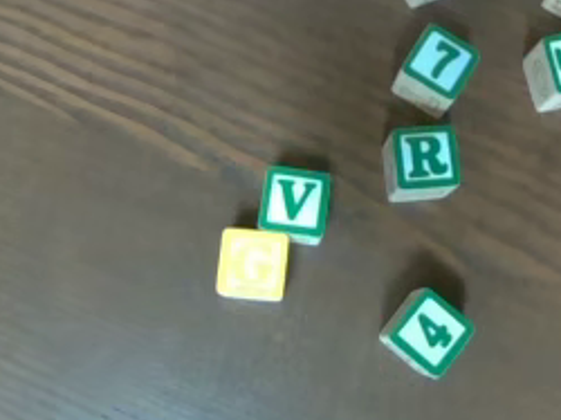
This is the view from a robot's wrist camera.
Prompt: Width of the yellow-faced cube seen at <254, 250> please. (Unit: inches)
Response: I'd say 1.2 inches.

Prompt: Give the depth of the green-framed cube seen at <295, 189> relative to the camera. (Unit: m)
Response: Depth: 0.337 metres.

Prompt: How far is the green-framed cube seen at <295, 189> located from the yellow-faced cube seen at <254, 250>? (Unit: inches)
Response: Approximately 1.3 inches.

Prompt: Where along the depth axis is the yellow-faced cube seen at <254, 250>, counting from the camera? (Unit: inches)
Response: Somewhere near 13.1 inches.

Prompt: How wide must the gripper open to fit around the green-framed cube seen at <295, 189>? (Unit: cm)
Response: Somewhere near 3.1 centimetres.

